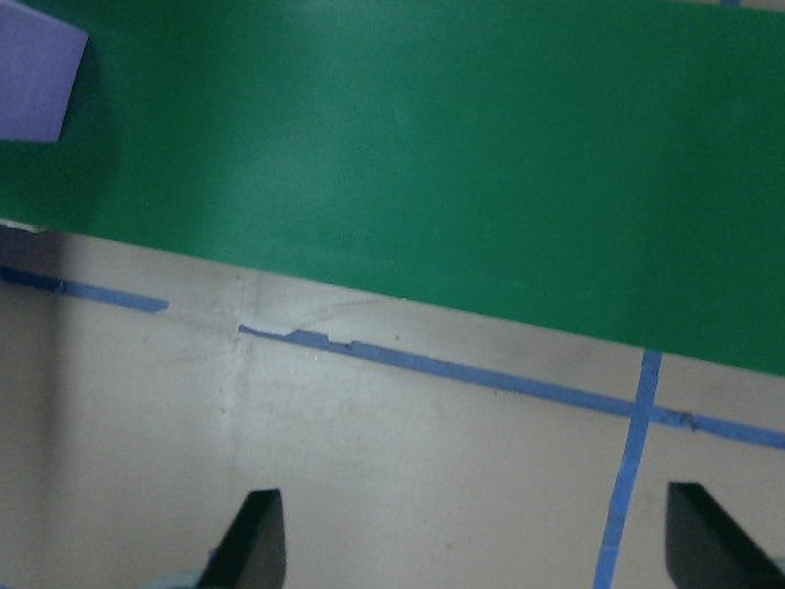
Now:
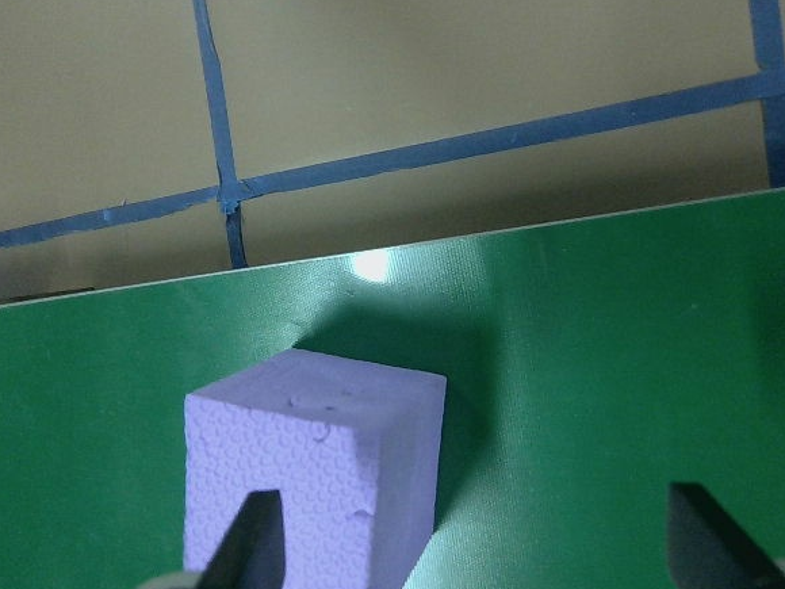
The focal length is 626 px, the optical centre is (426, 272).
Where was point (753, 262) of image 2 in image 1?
[688, 52]
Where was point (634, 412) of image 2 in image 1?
[578, 139]
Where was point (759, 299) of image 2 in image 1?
[684, 79]
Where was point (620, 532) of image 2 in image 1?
[542, 220]
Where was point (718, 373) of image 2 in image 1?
[641, 123]
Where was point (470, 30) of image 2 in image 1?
out of view
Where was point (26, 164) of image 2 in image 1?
out of view
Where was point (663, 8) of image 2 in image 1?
out of view
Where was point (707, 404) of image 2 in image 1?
[627, 143]
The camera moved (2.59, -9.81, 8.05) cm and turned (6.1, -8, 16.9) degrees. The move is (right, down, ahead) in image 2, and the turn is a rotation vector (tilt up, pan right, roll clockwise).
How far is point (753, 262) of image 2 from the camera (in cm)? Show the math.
Match in image 1: (688, 52)
Lens distortion: small
With the camera's turn undone = (688, 52) rotated by (-6.1, 8, -16.9) degrees = (714, 32)
Parallax in y = 32 - 262 = -230 px
Pixels from centre = 32 - 272 = -240 px
Depth = (focal length * move down - pixels from centre * move ahead) / parallax = (626 * (-9.81) - (-240) * 8.05) / (-230) = (-6141.06 - (-1932)) / (-230) = -4209.06 / (-230) = 18.3 cm
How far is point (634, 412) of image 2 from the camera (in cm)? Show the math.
Match in image 1: (578, 139)
Lens distortion: small
With the camera's turn undone = (578, 139) rotated by (-6.1, 8, -16.9) degrees = (632, 151)
Parallax in y = 151 - 412 = -261 px
Pixels from centre = 151 - 272 = -121 px
Depth = (focal length * move down - pixels from centre * move ahead) / parallax = (626 * (-9.81) - (-121) * 8.05) / (-261) = (-6141.06 - (-974.05)) / (-261) = -5167.01 / (-261) = 19.8 cm
